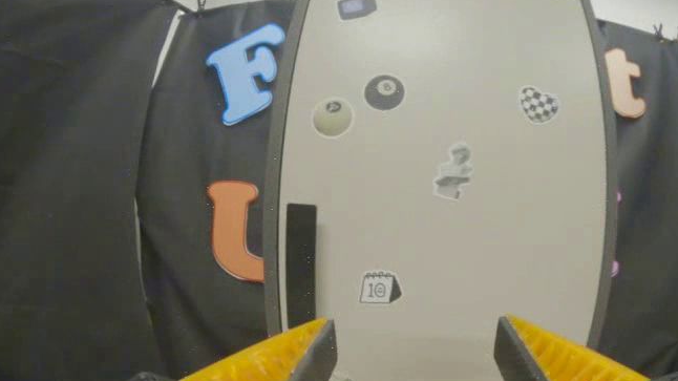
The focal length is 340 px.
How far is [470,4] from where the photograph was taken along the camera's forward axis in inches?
13.65

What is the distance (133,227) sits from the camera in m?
0.942

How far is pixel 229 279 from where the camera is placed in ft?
3.096

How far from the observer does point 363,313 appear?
35.1cm

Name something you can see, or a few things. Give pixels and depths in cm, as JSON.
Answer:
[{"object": "stickers", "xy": [451, 172], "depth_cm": 34.0}, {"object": "shoe cabinet door", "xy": [446, 217], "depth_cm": 33.8}]

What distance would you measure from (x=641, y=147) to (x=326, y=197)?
0.923 metres

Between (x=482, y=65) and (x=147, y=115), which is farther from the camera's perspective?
(x=147, y=115)

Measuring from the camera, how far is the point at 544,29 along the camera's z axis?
324mm

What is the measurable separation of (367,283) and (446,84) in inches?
10.52

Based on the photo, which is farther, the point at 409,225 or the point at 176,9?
the point at 176,9

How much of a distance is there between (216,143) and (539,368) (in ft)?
3.489

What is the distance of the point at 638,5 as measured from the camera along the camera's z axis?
77.9cm

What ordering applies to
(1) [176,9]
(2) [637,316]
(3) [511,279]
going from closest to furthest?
(3) [511,279], (2) [637,316], (1) [176,9]

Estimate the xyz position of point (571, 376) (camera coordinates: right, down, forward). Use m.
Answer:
(0.074, 0.075, 0.077)

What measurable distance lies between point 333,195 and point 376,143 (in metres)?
0.079

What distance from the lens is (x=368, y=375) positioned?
348mm

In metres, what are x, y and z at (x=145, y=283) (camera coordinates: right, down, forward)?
(-0.688, 0.356, 0.979)

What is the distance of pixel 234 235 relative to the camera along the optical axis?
3.102ft
